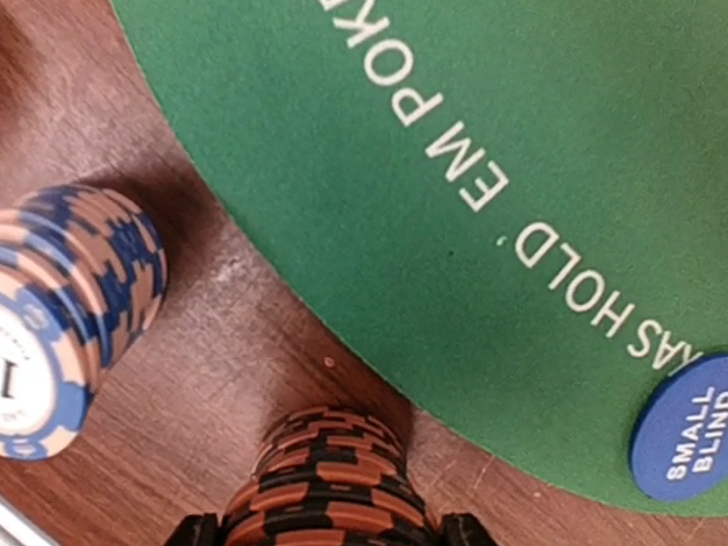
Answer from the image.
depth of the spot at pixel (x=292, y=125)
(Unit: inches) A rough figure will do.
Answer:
I'd estimate 5 inches.
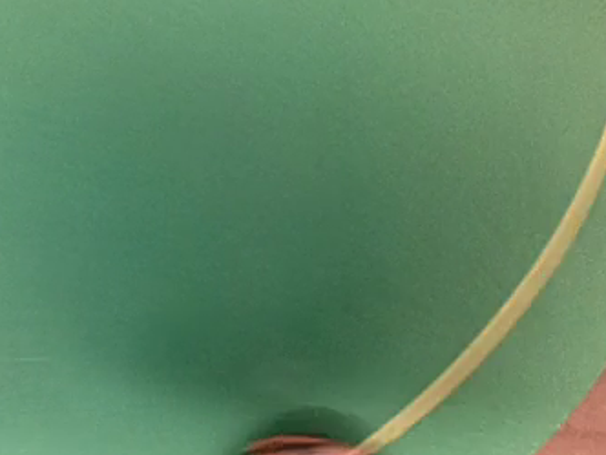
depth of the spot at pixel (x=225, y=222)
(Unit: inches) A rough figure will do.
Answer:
I'd estimate 5 inches.
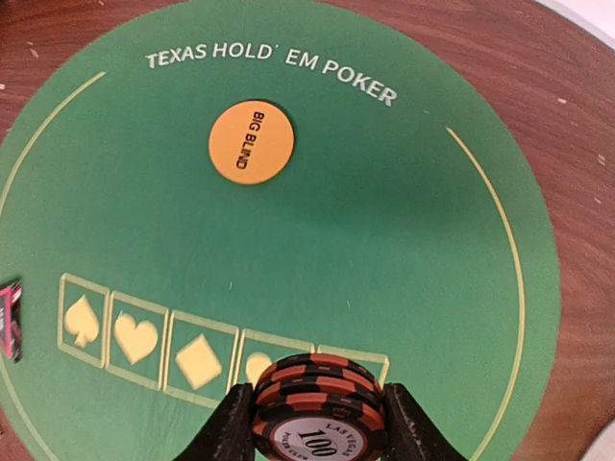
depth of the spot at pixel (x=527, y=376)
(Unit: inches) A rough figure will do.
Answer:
I'd estimate 7 inches.
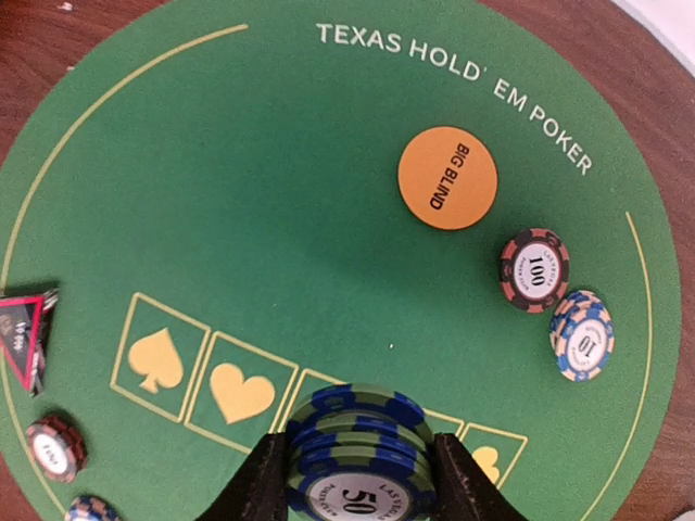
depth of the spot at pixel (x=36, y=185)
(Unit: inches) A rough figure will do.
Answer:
I'd estimate 6 inches.
